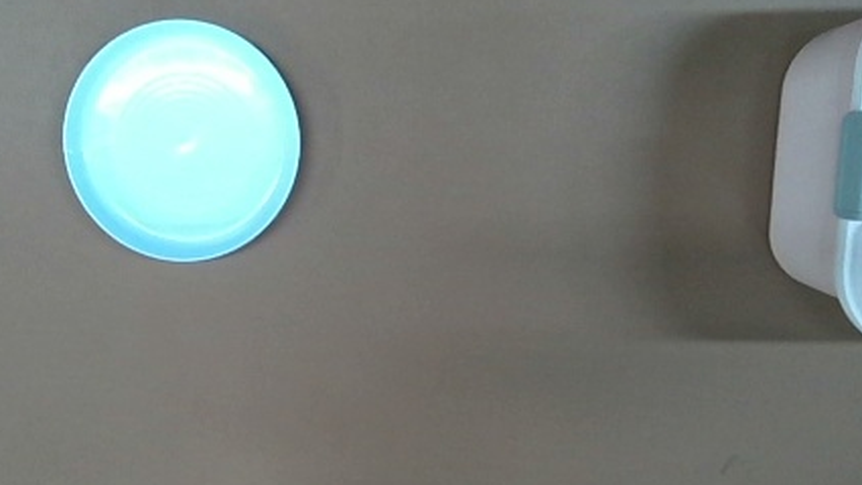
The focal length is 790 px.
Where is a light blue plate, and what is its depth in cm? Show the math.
Pixel: (181, 134)
Edge pixels: (181, 21), (181, 260)
Size in pixels = 260 − 21 = 239 px
Actual size ≈ 18.5 cm
Distance from the camera = focal length × actual size / size in pixels = 790 × 18.5 / 239 = 61.2 cm
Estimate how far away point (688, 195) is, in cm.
62.0
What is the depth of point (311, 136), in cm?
62.3
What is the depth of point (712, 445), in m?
0.66
